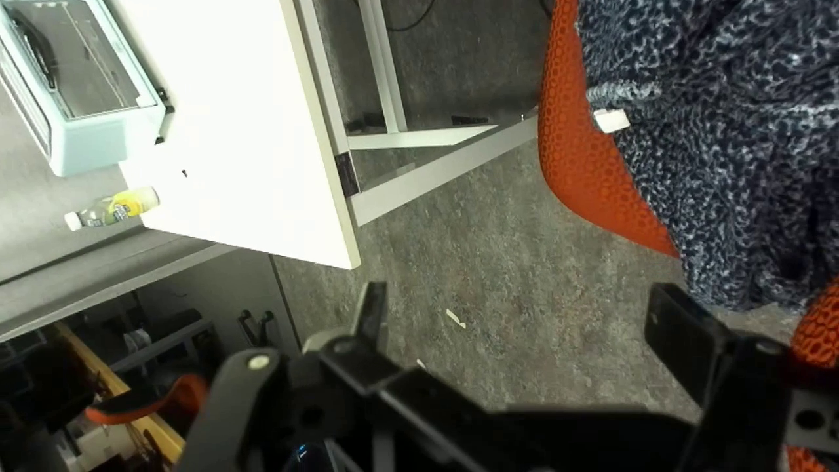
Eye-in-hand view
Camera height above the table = 42 centimeters
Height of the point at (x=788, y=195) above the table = 0 centimeters
